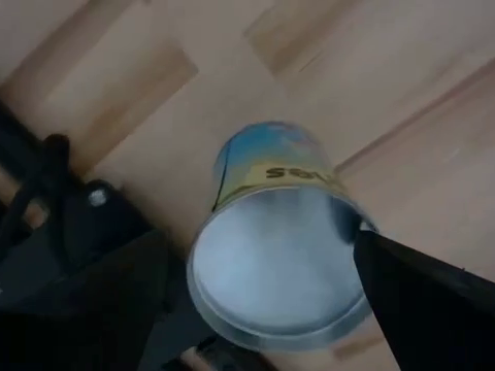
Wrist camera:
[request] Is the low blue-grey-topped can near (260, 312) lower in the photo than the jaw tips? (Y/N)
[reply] Y
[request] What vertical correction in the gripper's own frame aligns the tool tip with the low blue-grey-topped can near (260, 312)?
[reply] 0.033m down
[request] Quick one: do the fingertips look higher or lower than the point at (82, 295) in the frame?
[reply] higher
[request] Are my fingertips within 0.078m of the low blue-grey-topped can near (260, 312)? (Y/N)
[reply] Y
